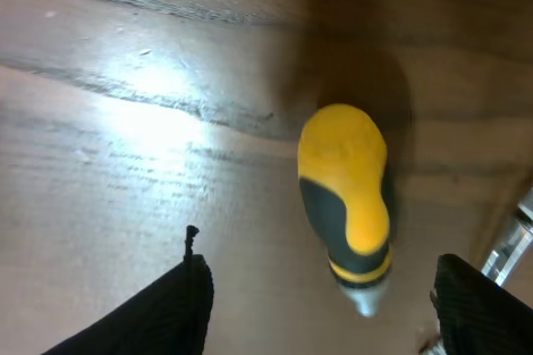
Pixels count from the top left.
Estimate the left/right move needed to align the gripper with the yellow-and-black screwdriver at pixel (343, 150).
0.006 meters to the right.
Using the camera on my hand, how far up or down is the yellow-and-black screwdriver at pixel (343, 150) from where I point?
a. 0.030 meters up b. 0.030 meters down
a
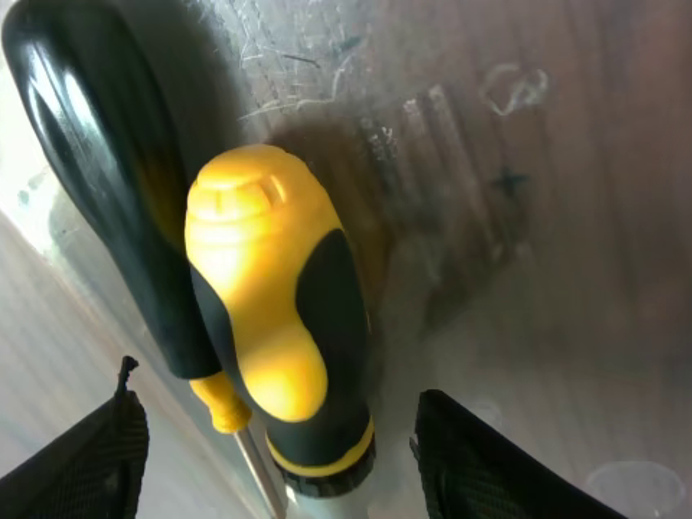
Using the camera on my hand, how far up or down is the yellow-and-black screwdriver at pixel (268, 250) from where I point?
a. 0.041 meters down b. 0.041 meters up
b
